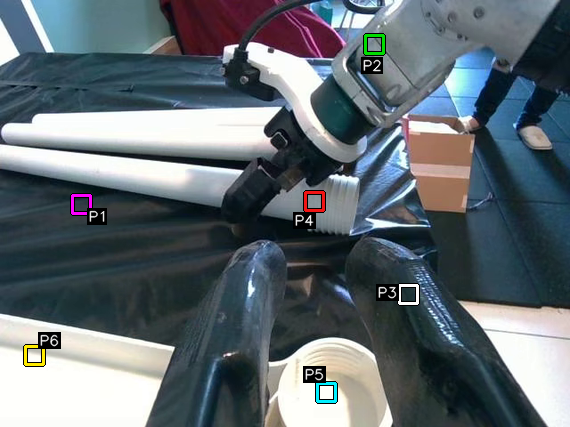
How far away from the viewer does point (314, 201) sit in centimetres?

30.3 centimetres

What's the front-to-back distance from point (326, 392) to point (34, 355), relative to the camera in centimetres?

4.1 centimetres

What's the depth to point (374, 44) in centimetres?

22.7 centimetres

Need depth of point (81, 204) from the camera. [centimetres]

36.3 centimetres

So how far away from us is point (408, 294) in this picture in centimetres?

6.9 centimetres

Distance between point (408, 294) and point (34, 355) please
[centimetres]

27.6 centimetres

